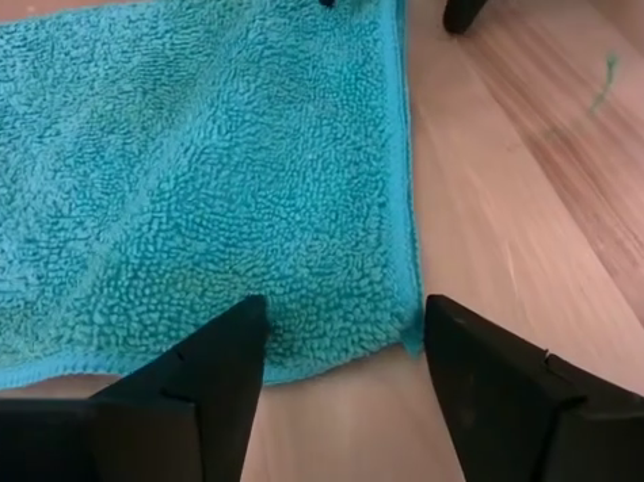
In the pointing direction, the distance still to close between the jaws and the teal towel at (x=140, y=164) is 51 millimeters.
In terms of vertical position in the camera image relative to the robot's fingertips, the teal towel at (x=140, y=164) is further up.
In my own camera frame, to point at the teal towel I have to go up.
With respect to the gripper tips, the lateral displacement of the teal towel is 67 millimeters left.
